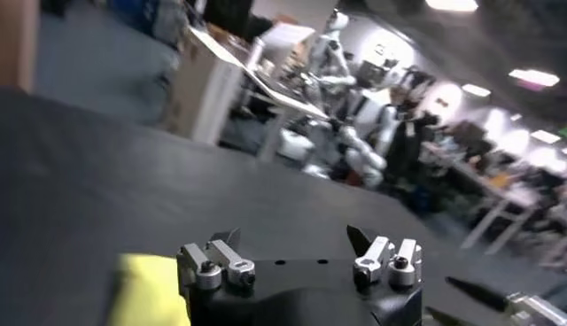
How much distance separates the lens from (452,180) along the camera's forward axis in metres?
3.659

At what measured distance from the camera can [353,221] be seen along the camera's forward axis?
0.615 meters

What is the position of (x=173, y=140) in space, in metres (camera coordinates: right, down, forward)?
(-0.211, -0.045, 0.552)

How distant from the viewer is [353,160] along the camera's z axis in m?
2.171

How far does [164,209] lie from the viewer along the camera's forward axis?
0.382 m

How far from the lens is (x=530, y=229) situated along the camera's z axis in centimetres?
380.9

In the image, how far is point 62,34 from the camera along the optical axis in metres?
3.357

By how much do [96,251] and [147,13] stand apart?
22.543 ft

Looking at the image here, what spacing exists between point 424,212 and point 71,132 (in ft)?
12.746

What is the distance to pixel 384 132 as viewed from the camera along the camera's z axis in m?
1.981

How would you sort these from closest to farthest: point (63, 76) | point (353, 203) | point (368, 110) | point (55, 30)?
1. point (353, 203)
2. point (368, 110)
3. point (63, 76)
4. point (55, 30)

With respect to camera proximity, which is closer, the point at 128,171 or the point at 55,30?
the point at 128,171

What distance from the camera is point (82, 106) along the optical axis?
85.81 inches

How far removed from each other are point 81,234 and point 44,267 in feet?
0.153

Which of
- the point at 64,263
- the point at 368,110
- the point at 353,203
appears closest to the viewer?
the point at 64,263

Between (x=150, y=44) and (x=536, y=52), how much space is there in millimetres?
6540

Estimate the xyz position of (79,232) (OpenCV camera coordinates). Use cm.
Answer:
(-20.9, 7.0, 29.5)

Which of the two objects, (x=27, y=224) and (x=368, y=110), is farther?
(x=368, y=110)

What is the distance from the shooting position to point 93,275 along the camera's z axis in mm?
264

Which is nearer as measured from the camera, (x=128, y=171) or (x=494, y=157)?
(x=128, y=171)

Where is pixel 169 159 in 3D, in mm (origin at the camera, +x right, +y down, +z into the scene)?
(-193, -7, 490)

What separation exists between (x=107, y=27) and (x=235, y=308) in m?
5.692

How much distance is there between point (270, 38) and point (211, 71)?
1826mm
